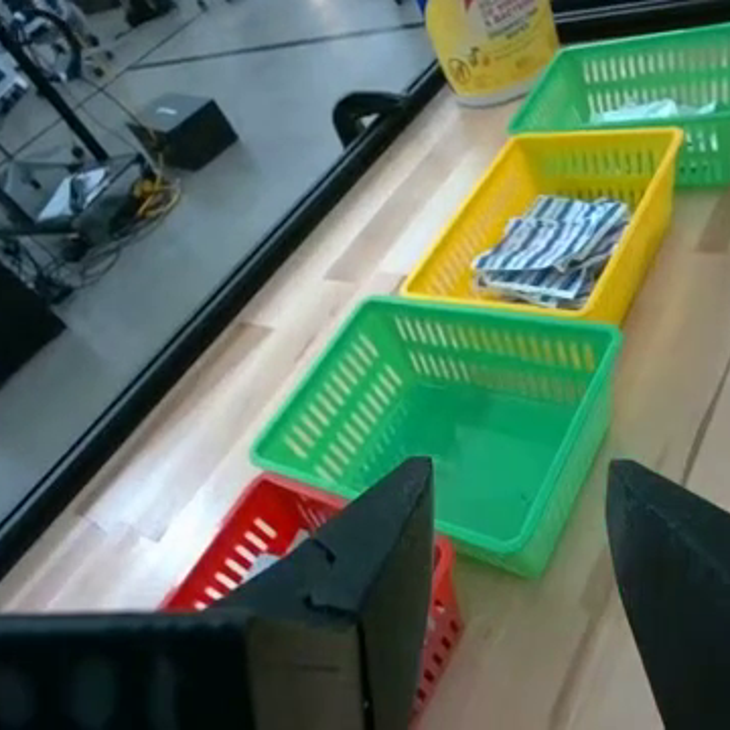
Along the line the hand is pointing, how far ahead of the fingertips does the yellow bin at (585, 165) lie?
Roughly 33.4 centimetres.
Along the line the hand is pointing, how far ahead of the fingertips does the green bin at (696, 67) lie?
Roughly 39.8 centimetres.
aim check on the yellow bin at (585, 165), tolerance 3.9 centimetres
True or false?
False.
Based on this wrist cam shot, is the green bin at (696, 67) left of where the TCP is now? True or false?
False.
